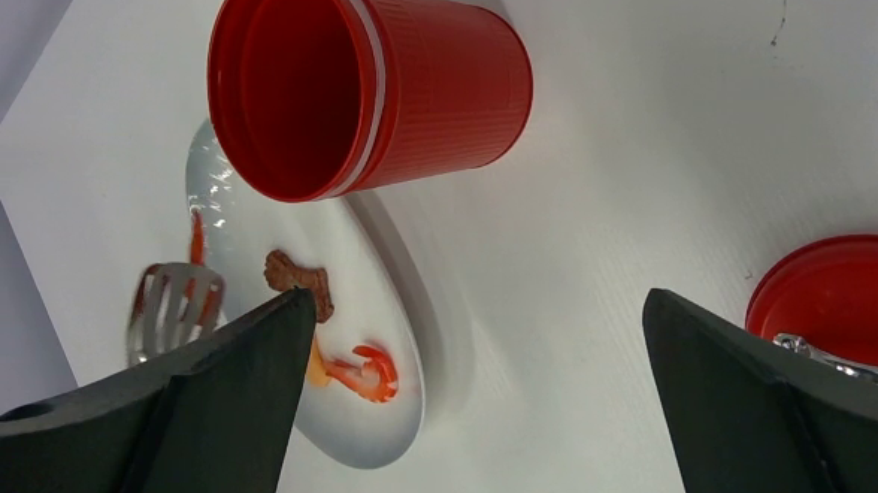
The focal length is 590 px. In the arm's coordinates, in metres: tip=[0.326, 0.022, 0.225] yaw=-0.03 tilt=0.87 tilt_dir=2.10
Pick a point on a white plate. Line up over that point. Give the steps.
White plate: pixel (363, 435)
Spot straight below the gripper: (683, 204)
Offset right in the picture ≈ -0.241 m
Offset up in the picture ≈ -0.202 m
Picture right, in the arm's axes = (cos(yaw), sin(yaw)) = (cos(-0.03), sin(-0.03)) = (1.000, -0.030)
Picture up, in the arm's axes = (-sin(yaw), cos(yaw)) = (0.030, 1.000)
Move = offset right × picture right + offset up × picture up = -0.241 × (1.000, -0.030) + (-0.202) × (0.030, 1.000) = (-0.247, -0.195) m
New position = tip + move = (0.326, 0.022) + (-0.247, -0.195) = (0.079, -0.173) m
Distance to move = √((-0.247)² + (-0.195)²) = 0.315 m
Lined up to begin with (within 0.02 m)? 0.315 ≥ 0.02, so no
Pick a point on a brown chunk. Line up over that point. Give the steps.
Brown chunk: pixel (284, 275)
Spot straight below the gripper: (683, 204)
Offset right in the picture ≈ -0.322 m
Offset up in the picture ≈ -0.078 m
Picture right, in the arm's axes = (cos(yaw), sin(yaw)) = (cos(-0.03), sin(-0.03)) = (1.000, -0.030)
Picture up, in the arm's axes = (-sin(yaw), cos(yaw)) = (0.030, 1.000)
Move = offset right × picture right + offset up × picture up = -0.322 × (1.000, -0.030) + (-0.078) × (0.030, 1.000) = (-0.324, -0.068) m
New position = tip + move = (0.326, 0.022) + (-0.324, -0.068) = (0.002, -0.046) m
Distance to move = √((-0.324)² + (-0.068)²) = 0.331 m
Lined up to begin with (within 0.02 m)? 0.331 ≥ 0.02, so no
